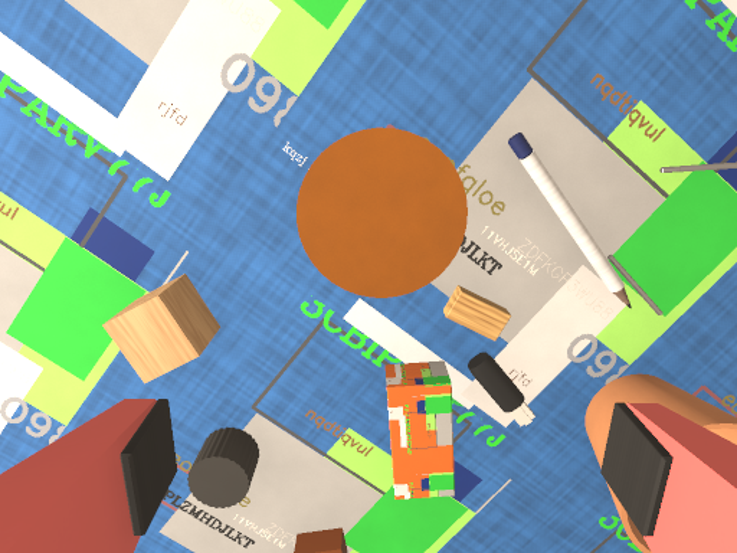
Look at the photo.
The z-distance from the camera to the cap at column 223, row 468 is 12.1 inches.
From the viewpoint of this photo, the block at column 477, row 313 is 11.8 inches away.
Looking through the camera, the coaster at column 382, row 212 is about 11.4 inches away.
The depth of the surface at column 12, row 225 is 11.6 inches.
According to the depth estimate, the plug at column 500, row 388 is 12.3 inches from the camera.
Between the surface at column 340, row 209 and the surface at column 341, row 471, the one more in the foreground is the surface at column 340, row 209.
